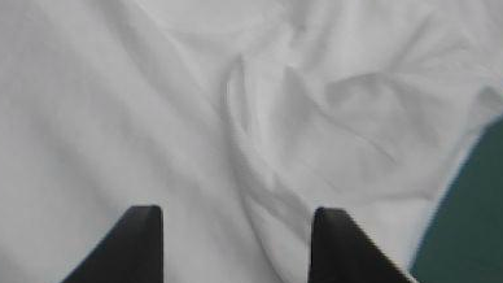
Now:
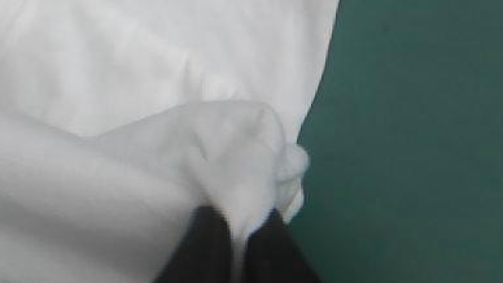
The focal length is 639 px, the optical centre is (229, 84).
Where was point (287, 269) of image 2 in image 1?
on the gripper
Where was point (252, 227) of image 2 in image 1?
on the gripper
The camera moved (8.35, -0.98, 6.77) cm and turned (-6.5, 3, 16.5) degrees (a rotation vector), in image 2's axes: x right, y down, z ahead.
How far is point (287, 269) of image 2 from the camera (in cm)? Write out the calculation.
Same point in image 1: it moves with the camera, so can't triangulate
Estimated depth ≈ 9.4 cm
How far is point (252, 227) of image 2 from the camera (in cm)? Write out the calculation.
Same point in image 1: it moves with the camera, so can't triangulate
Estimated depth ≈ 10.7 cm
